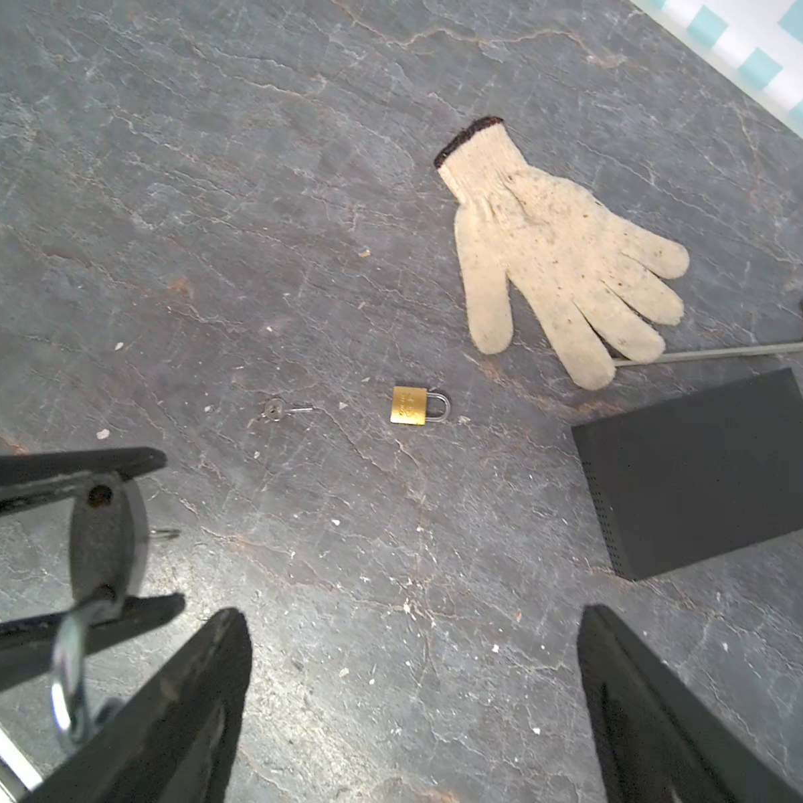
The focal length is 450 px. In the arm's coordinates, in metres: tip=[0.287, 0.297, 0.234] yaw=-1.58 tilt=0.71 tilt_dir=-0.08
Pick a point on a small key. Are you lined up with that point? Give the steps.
Small key: pixel (275, 408)
Going straight down, the gripper lands at: (391, 546)
Offset right in the image: about -0.083 m
Offset up in the image: about 0.090 m
Image right, in the arm's axes = (cos(yaw), sin(yaw)) = (cos(-1.58), sin(-1.58)) = (-0.009, -1.000)
Image up, in the arm's axes = (-sin(yaw), cos(yaw)) = (1.000, -0.009)
Move = offset right * image right + offset up * image up = -0.083 * (-0.009, -1.000) + 0.090 * (1.000, -0.009) = (0.091, 0.082) m
New position = tip + move = (0.287, 0.297) + (0.091, 0.082) = (0.378, 0.379) m
Length of the move = sqrt(0.091^2 + 0.082^2) = 0.122 m
Lined up (within 0.02 m)? 0.122 >= 0.02, so no
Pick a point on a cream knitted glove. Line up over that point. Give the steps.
Cream knitted glove: pixel (539, 232)
Going straight down, the gripper lands at: (391, 546)
Offset right in the image: about 0.114 m
Offset up in the image: about 0.217 m
Image right, in the arm's axes = (cos(yaw), sin(yaw)) = (cos(-1.58), sin(-1.58)) = (-0.009, -1.000)
Image up, in the arm's axes = (-sin(yaw), cos(yaw)) = (1.000, -0.009)
Move = offset right * image right + offset up * image up = 0.114 * (-0.009, -1.000) + 0.217 * (1.000, -0.009) = (0.216, -0.116) m
New position = tip + move = (0.287, 0.297) + (0.216, -0.116) = (0.503, 0.181) m
Length of the move = sqrt(0.216^2 + (-0.116)^2) = 0.245 m
Lined up before the move (within 0.02 m)? 0.245 >= 0.02, so no
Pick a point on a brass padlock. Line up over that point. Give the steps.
Brass padlock: pixel (409, 411)
Going straight down, the gripper lands at: (391, 546)
Offset right in the image: about 0.012 m
Offset up in the image: about 0.086 m
Image right, in the arm's axes = (cos(yaw), sin(yaw)) = (cos(-1.58), sin(-1.58)) = (-0.009, -1.000)
Image up, in the arm's axes = (-sin(yaw), cos(yaw)) = (1.000, -0.009)
Move = offset right * image right + offset up * image up = 0.012 * (-0.009, -1.000) + 0.086 * (1.000, -0.009) = (0.086, -0.013) m
New position = tip + move = (0.287, 0.297) + (0.086, -0.013) = (0.373, 0.284) m
Length of the move = sqrt(0.086^2 + (-0.013)^2) = 0.087 m
Lined up before the move (within 0.02 m)? 0.087 >= 0.02, so no
